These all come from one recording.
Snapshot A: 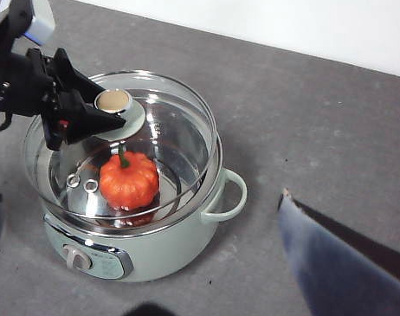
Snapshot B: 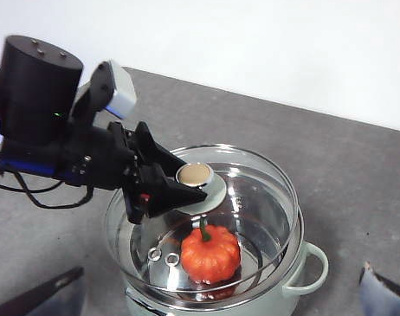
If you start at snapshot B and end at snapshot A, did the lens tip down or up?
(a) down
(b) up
(a) down
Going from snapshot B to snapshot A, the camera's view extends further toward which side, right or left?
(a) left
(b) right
(b) right
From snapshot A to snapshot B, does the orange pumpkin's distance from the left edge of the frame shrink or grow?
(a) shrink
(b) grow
(b) grow
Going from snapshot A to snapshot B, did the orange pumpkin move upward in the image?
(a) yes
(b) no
(b) no
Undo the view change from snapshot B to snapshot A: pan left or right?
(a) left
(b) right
(a) left
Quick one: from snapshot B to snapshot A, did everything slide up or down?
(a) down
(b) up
(b) up
